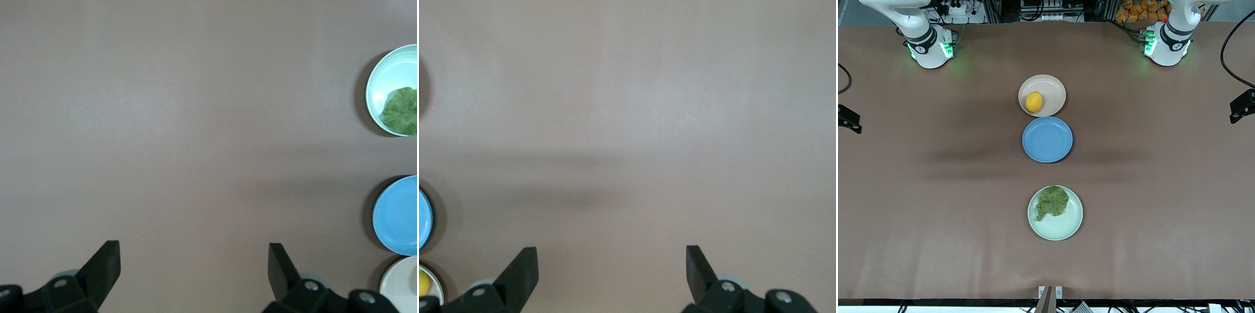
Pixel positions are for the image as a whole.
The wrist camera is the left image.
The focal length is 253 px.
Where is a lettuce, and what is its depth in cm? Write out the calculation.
Location: (401, 111)
Edges: (398, 89), (398, 133)
Span in pixels = 133 − 89 = 44 px
Physical span ≈ 10.0 cm
Distance from the camera = focal length × physical span ÷ span in pixels = 253 × 10.0 ÷ 44 = 57.5 cm
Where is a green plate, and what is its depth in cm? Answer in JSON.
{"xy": [378, 74], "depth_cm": 57.0}
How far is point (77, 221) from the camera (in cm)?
63.3
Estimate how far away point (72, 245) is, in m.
0.641
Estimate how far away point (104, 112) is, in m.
0.600
